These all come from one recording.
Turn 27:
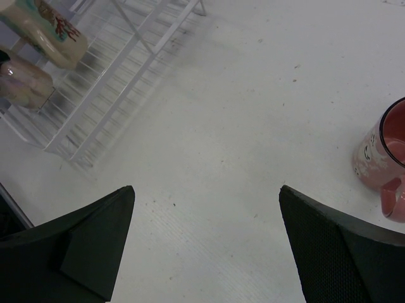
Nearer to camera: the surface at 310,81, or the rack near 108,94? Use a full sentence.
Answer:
Comparing the surface at 310,81 with the rack near 108,94, the nearer to the camera is the surface at 310,81.
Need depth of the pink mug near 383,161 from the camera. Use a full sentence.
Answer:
The camera is separated from the pink mug near 383,161 by 0.257 meters.
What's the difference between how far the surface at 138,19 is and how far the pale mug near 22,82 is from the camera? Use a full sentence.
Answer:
The depth offset of the surface at 138,19 relative to the pale mug near 22,82 is 0.116 meters.
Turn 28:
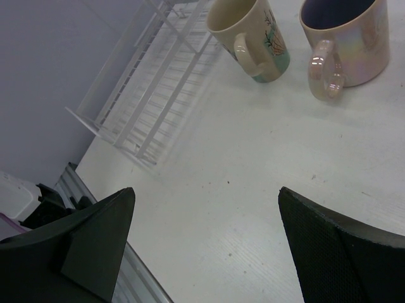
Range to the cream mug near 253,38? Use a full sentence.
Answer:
Relative to the camera, the cream mug near 253,38 sits at a depth of 0.348 meters.
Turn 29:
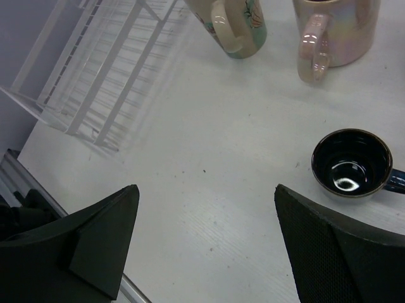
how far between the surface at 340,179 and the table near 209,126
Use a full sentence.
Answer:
The distance from the surface at 340,179 to the table near 209,126 is 0.198 meters.
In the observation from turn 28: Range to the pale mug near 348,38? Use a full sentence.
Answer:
The camera depth at the pale mug near 348,38 is 0.268 meters.
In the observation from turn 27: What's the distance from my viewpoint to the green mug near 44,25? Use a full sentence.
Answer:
The green mug near 44,25 appears at a camera distance of 0.435 meters.
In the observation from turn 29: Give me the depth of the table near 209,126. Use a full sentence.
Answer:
The table near 209,126 appears at a camera distance of 0.390 meters.
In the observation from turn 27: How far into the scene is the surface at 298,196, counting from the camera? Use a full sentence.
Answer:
The distance from the camera to the surface at 298,196 is 0.120 meters.
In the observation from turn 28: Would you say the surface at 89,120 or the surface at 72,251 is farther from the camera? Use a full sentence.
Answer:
For the surface at 89,120 versus the surface at 72,251, the deeper object is the surface at 89,120.
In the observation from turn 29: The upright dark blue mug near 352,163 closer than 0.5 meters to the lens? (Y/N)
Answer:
Y
